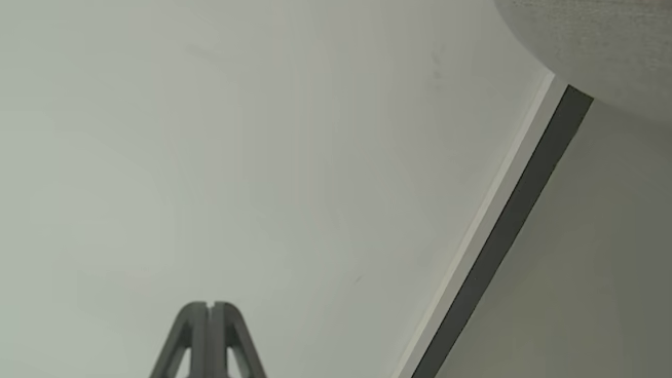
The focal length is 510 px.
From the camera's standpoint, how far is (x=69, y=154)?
1.860ft

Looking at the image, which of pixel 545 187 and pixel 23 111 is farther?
pixel 545 187

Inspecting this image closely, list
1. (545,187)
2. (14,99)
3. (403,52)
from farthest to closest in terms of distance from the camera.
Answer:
(545,187), (403,52), (14,99)

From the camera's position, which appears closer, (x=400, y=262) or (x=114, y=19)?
(x=114, y=19)

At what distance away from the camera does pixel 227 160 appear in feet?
2.04

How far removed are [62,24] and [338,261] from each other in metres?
0.45

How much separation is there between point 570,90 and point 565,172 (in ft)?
0.34

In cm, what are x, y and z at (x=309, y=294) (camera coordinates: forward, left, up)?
(71.3, 3.5, -14.8)

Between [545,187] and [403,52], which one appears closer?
[403,52]

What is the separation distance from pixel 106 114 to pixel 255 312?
332mm

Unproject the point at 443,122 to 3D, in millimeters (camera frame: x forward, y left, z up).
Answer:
(677, -124, 76)

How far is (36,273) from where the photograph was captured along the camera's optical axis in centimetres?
60.0

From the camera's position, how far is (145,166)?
0.59 metres

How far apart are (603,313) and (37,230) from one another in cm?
68.7

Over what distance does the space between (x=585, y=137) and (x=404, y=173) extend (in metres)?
0.23

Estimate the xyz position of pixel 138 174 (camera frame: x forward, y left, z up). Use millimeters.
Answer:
(596, 240, 23)

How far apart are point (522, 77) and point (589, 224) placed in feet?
0.64

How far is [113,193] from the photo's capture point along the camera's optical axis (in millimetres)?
595

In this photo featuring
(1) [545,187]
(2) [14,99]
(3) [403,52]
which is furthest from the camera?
(1) [545,187]

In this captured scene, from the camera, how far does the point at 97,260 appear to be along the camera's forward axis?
0.62 meters

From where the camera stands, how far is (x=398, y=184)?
0.69 metres

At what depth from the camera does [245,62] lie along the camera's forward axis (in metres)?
0.59

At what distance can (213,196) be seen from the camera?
0.63m
